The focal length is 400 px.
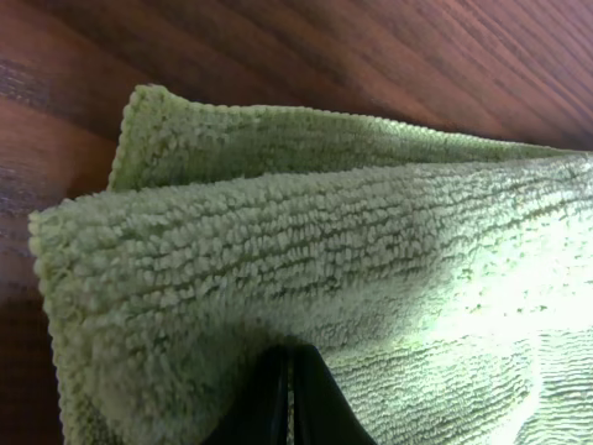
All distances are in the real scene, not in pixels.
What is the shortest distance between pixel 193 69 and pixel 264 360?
0.06 meters

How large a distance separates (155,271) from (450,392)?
0.10m

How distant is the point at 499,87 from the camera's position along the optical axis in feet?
0.47

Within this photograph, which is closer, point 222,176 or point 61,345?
point 61,345

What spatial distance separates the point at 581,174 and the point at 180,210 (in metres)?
0.13

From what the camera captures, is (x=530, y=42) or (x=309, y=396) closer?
(x=309, y=396)

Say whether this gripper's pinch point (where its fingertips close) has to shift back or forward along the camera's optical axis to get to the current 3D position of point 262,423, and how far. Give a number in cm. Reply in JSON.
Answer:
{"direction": "back", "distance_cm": 3.5}

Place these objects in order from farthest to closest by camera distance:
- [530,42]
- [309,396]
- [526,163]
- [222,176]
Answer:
1. [530,42]
2. [526,163]
3. [222,176]
4. [309,396]

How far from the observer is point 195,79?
8.6 cm

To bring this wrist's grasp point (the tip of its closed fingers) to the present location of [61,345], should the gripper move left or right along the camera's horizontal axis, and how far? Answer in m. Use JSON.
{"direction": "left", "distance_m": 0.038}

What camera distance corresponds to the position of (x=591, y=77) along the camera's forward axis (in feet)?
0.58

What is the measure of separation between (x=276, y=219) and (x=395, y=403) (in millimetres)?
66

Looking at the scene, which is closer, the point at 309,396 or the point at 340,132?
the point at 309,396

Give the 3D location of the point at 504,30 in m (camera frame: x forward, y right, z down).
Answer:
(0.144, 0.074, -0.069)

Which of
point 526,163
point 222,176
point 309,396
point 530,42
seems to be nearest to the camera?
point 309,396

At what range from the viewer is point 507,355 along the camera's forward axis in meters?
0.13

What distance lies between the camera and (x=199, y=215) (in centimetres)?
7.6

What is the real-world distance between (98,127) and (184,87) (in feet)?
0.07

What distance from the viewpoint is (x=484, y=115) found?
0.14m

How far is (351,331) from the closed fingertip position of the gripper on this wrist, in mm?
18

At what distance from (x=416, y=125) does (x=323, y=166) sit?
3.9cm

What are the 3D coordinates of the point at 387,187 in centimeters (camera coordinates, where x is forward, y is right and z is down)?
(9.6, 2.1, -0.8)

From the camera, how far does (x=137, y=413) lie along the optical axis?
7.2 centimetres

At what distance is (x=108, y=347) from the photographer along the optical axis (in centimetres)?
6.8

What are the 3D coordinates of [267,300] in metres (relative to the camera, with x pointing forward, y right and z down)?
(0.081, -0.006, 0.016)

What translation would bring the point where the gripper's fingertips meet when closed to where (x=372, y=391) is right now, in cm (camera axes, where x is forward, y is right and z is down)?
(1.1, 2.3, 1.1)

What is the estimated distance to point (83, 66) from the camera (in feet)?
0.25
